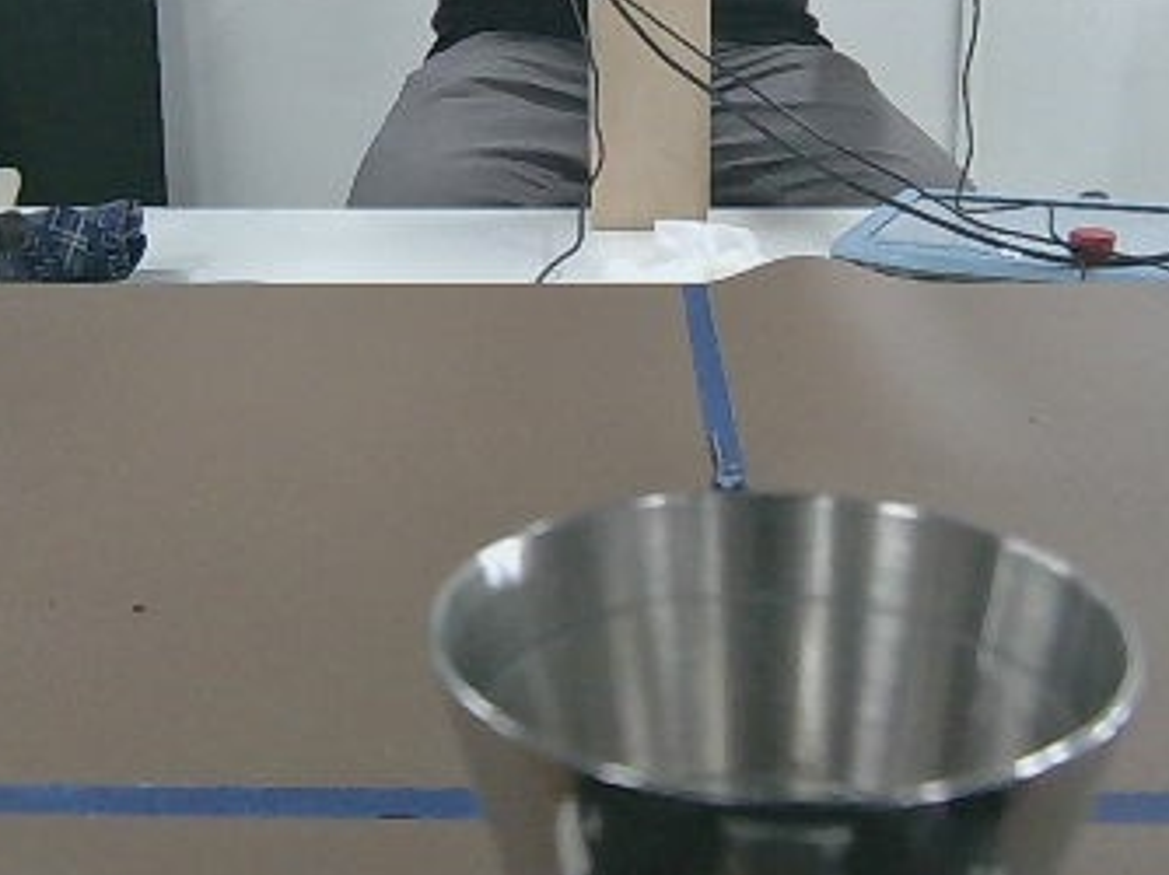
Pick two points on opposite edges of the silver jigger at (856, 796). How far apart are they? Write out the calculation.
Physical size ~ 3.9 cm
Opposite edges: (481, 796), (1090, 796)
Size in pixels = 1090 - 481 = 609 px
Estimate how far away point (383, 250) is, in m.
1.24
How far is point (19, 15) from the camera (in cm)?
240.9
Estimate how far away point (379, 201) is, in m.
1.45
